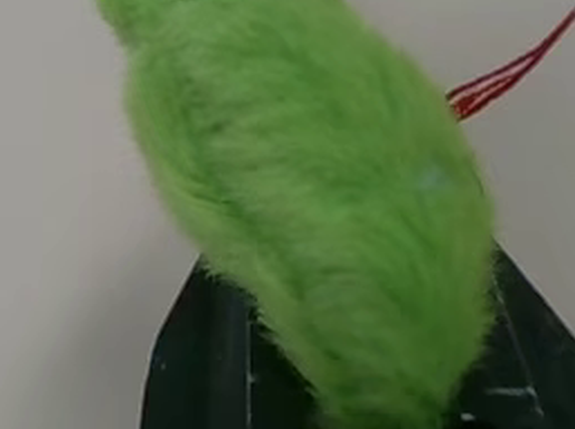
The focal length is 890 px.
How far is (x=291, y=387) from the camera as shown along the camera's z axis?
0.06 meters

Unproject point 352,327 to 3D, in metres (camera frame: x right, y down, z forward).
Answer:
(0.004, 0.008, 0.063)

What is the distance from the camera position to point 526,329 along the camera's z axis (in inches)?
2.72

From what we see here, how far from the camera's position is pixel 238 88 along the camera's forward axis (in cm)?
6.6

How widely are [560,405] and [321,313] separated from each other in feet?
0.06

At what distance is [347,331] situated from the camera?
6.3 cm

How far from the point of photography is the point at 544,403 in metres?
0.07

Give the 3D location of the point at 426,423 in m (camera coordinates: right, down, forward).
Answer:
(0.010, 0.015, 0.065)

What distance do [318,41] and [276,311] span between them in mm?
21

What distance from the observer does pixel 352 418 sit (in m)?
0.06

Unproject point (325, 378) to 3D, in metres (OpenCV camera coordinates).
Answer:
(0.003, 0.011, 0.064)

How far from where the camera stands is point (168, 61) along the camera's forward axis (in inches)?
2.75

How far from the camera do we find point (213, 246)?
6.7 cm

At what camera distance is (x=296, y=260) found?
0.208 ft
